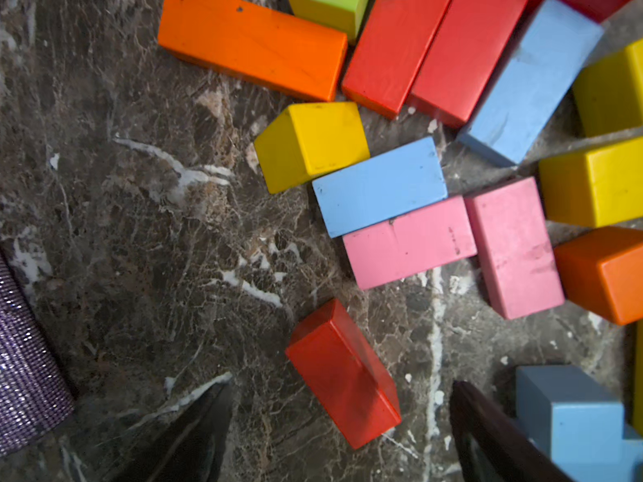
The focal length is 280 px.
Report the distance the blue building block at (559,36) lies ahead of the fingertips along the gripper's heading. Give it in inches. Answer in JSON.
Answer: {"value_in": 3.1}
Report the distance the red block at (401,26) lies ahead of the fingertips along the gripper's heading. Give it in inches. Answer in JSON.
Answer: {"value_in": 3.4}
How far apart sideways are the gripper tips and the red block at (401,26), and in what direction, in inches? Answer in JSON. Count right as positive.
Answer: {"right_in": 1.1}
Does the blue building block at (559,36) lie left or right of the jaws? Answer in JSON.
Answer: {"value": "right"}
